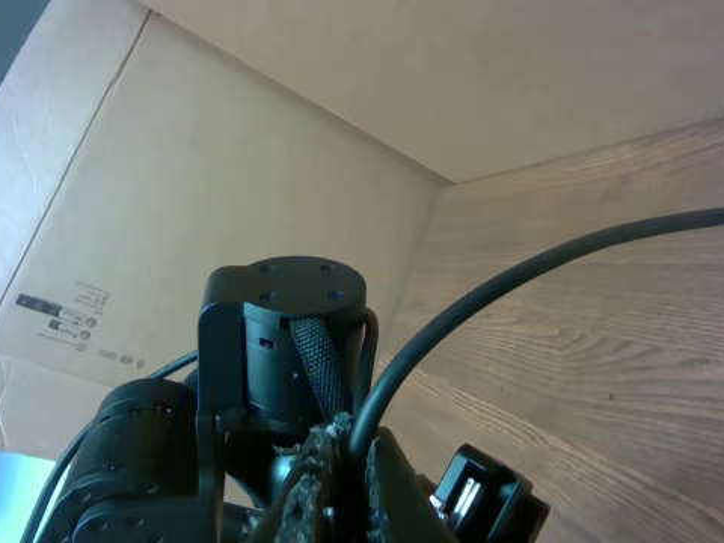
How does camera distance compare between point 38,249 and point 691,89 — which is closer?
point 691,89

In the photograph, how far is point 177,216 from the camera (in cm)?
90.3

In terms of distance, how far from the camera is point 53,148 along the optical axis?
829mm

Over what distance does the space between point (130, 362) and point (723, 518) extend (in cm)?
85.8

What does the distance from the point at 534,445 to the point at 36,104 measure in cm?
93.0

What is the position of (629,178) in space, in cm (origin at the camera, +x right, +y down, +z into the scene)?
(32.9, -11.4, 59.6)

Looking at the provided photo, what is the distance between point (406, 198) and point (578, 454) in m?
0.656

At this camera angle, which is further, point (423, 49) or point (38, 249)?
point (38, 249)

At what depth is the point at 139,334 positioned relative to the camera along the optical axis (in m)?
0.882

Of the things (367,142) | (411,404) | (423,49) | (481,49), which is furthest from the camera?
(367,142)

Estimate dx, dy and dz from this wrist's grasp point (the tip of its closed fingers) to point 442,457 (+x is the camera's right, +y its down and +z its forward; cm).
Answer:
(11.9, 24.0, 62.5)

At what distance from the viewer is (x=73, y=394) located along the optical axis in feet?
2.766

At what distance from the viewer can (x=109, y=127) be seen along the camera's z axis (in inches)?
33.85

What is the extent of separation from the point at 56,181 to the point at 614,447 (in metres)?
0.909

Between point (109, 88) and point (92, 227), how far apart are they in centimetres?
24.8

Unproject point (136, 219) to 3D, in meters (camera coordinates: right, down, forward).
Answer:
(-0.405, -0.093, 0.877)

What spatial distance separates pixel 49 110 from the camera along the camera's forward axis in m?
0.826

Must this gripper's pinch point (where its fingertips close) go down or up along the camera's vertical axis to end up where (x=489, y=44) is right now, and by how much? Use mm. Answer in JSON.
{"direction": "up", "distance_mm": 290}

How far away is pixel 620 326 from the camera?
0.530 m

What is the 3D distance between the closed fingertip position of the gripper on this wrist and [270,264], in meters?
0.157

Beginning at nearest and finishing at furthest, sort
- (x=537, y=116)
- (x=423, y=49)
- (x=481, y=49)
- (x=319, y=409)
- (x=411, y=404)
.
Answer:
(x=319, y=409)
(x=481, y=49)
(x=423, y=49)
(x=537, y=116)
(x=411, y=404)

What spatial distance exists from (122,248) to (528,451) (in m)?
0.734

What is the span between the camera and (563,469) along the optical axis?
528 millimetres

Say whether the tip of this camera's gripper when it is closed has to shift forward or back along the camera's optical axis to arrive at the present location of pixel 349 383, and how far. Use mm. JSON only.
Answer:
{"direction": "forward", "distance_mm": 108}

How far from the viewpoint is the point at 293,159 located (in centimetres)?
97.4

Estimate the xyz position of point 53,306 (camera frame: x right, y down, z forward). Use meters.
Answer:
(-0.525, 0.060, 0.829)
